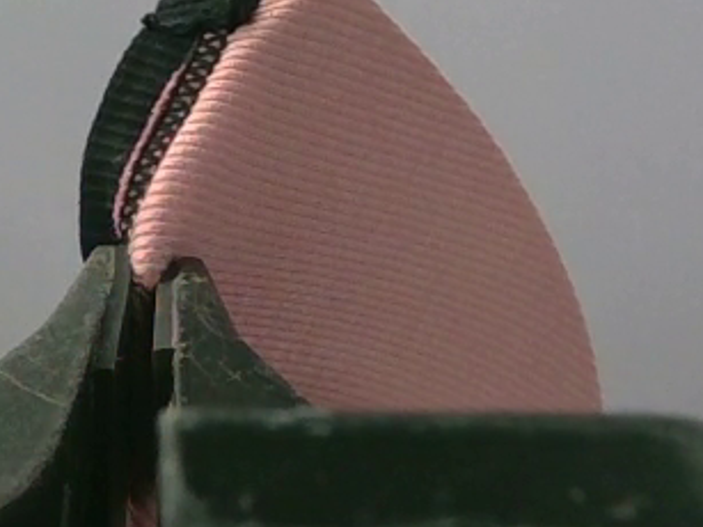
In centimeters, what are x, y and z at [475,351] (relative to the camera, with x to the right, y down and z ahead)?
(2.0, 1.5, 18.0)

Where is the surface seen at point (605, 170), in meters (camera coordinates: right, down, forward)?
(0.142, -0.054, 0.594)

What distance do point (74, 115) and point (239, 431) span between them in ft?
2.192

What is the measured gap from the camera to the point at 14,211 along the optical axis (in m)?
0.725

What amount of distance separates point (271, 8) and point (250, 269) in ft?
0.132

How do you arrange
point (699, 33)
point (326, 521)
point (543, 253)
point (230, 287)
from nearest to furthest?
point (326, 521) < point (230, 287) < point (543, 253) < point (699, 33)

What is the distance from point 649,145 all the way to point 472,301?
432mm

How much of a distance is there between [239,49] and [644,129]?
0.467 metres

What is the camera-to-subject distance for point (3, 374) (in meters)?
0.093

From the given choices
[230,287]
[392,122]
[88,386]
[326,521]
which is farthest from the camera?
[392,122]

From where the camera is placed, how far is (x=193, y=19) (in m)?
0.148

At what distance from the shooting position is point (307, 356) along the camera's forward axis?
0.156 meters

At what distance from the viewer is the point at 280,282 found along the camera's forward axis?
0.152 m

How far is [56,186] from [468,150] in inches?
22.68

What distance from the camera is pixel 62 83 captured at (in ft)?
2.151

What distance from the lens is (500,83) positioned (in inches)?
22.91

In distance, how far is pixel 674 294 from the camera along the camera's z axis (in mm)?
624

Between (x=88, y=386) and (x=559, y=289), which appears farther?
(x=559, y=289)

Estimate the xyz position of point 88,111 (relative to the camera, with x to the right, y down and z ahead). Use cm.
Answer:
(-18.2, -10.4, 66.1)

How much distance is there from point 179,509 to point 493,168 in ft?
0.503

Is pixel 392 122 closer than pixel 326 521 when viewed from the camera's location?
No

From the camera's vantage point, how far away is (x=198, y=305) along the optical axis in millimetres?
116

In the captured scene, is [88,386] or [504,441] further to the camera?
[88,386]
